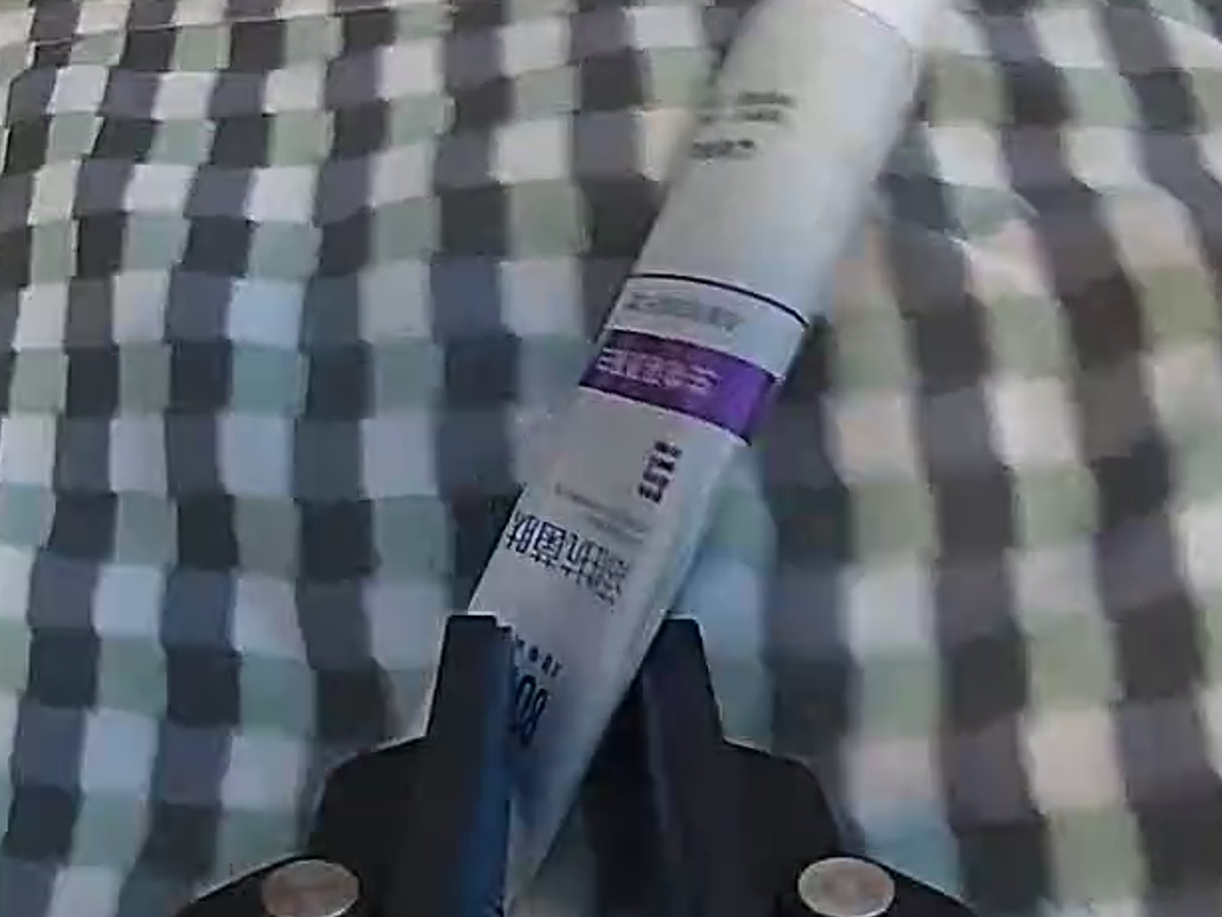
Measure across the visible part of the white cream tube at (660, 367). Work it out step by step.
Actual span ≈ 1.9 cm
Edge pixels: (597, 338), (760, 415)
Span in pixels = √((760 − 597)² + (415 − 338)²) = 180 px
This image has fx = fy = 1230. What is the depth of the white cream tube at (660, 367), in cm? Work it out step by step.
Distance from the camera = focal length × actual span / span in pixels = 1230 × 1.9 / 180 = 13.0 cm
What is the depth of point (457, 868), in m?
0.08
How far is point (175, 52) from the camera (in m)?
0.19
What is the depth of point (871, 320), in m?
0.14
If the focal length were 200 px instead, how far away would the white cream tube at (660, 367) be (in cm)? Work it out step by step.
Distance from the camera = focal length × actual span / span in pixels = 200 × 1.9 / 180 = 2.1 cm
